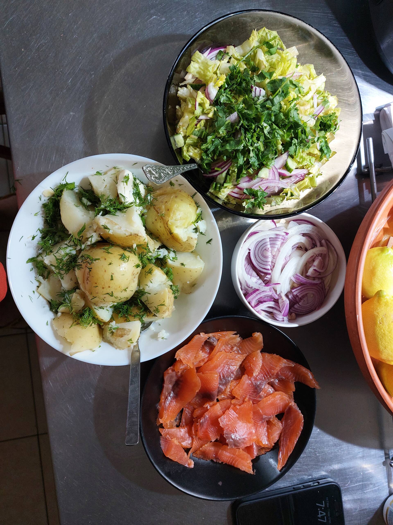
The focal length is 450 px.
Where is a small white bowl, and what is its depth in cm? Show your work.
Pixel: (333, 283)
Edge pixels: (232, 279), (345, 272)
Size in pixels = √((345 - 232)² + (279 - 272)²) = 113 px
Real size ≈ 14.7 cm
Distance from the camera = focal length · real size / size in pixels = 450 · 14.7 / 113 = 58.5 cm
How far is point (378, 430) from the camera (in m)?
0.671
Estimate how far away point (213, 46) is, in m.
0.530
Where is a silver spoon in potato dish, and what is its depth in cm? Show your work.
Pixel: (134, 393)
Edge pixels: (130, 443), (143, 323)
Size in pixels = √((143 - 130)² + (443 - 323)²) = 121 px
Real size ≈ 14.0 cm
Distance from the camera = focal length · real size / size in pixels = 450 · 14.0 / 121 = 52.1 cm
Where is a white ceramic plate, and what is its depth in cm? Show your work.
Pixel: (41, 307)
Edge pixels: (11, 232), (209, 306)
Size in pixels = √((209 - 11)² + (306 - 232)²) = 211 px
Real size ≈ 24.3 cm
Distance from the camera = focal length · real size / size in pixels = 450 · 24.3 / 211 = 51.8 cm
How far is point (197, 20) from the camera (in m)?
0.594
